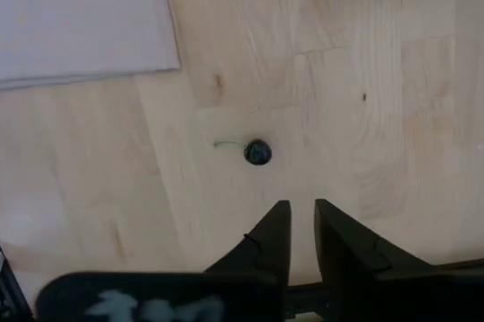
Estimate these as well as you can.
Q: 1 centimeter wide hole, the small dark ball pass or not
A: no
Q: In this picture, how far from the camera is the small dark ball (centimeters)? A rough figure will do. Number only.
A: 26
